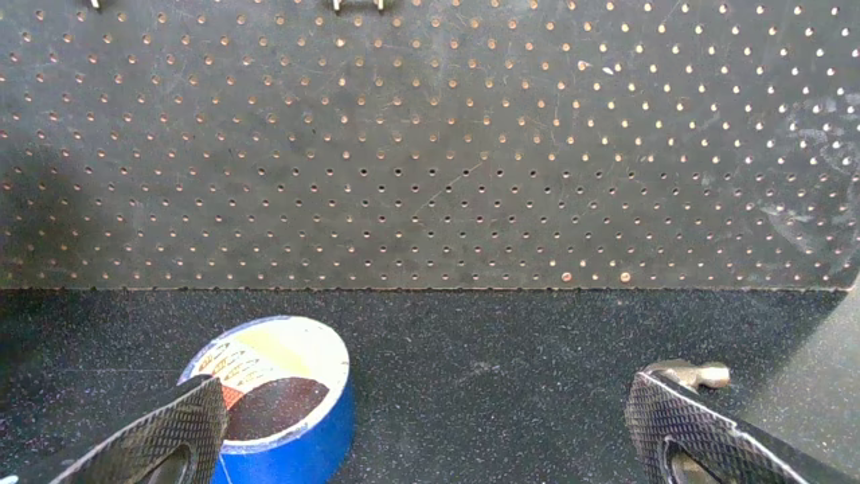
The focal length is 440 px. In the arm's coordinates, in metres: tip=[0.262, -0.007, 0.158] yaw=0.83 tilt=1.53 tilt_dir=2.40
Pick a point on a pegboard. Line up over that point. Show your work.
Pegboard: pixel (430, 148)
Going straight down, the gripper lands: below the picture
Offset right in the picture ≈ -0.004 m
Offset up in the picture ≈ 0.244 m
Picture right, in the arm's axes = (cos(yaw), sin(yaw)) = (cos(0.83), sin(0.83)) = (0.675, 0.738)
Picture up, in the arm's axes = (-sin(yaw), cos(yaw)) = (-0.738, 0.675)
Move = offset right × picture right + offset up × picture up = -0.004 × (0.675, 0.738) + 0.244 × (-0.738, 0.675) = (-0.183, 0.162) m
Goal = tip + move = (0.262, -0.007) + (-0.183, 0.162) = (0.079, 0.155) m
Distance to move = √((-0.183)² + 0.162²) = 0.244 m
Lined up before the move (within 0.02 m)? 0.244 ≥ 0.02, so no
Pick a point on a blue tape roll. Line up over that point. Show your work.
Blue tape roll: pixel (276, 390)
Going straight down, the gripper lands: below the picture
Offset right in the picture ≈ -0.096 m
Offset up in the picture ≈ 0.118 m
Picture right, in the arm's axes = (cos(yaw), sin(yaw)) = (cos(0.83), sin(0.83)) = (0.675, 0.738)
Picture up, in the arm's axes = (-sin(yaw), cos(yaw)) = (-0.738, 0.675)
Move = offset right × picture right + offset up × picture up = -0.096 × (0.675, 0.738) + 0.118 × (-0.738, 0.675) = (-0.152, 0.009) m
Goal = tip + move = (0.262, -0.007) + (-0.152, 0.009) = (0.110, 0.002) m
Distance to move = √((-0.152)² + 0.009²) = 0.152 m
Lined up before the move (within 0.02 m)? 0.152 ≥ 0.02, so no
